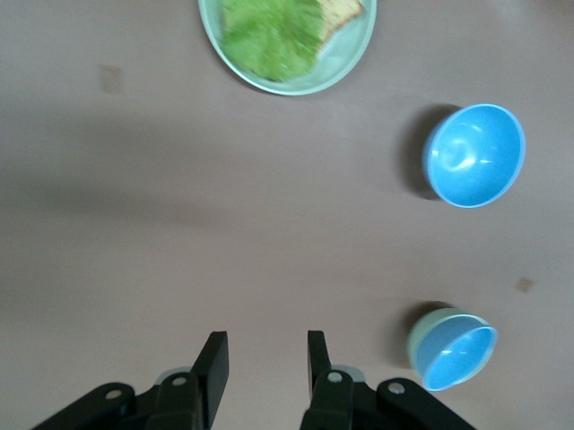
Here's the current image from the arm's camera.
So how far away from us is the green bowl seen at column 420, row 333 in this picture in millimetres? Use a full sentence.
Relative to the camera, the green bowl seen at column 420, row 333 sits at a depth of 531 mm.
What's the 3D distance the surface at column 542, row 38 to the green bowl seen at column 420, row 333 in millimetres? Use a full sentence.
The direct distance between the surface at column 542, row 38 and the green bowl seen at column 420, row 333 works out to 447 mm.
Is the camera more than 400 mm away from the surface at column 445, row 245? Write 1 for yes and 0 for no.
1
I want to know how far the surface at column 241, row 251 is from the camera. Measure in millimetres. Use a full sentence.
The estimated depth of the surface at column 241, row 251 from the camera is 490 mm.
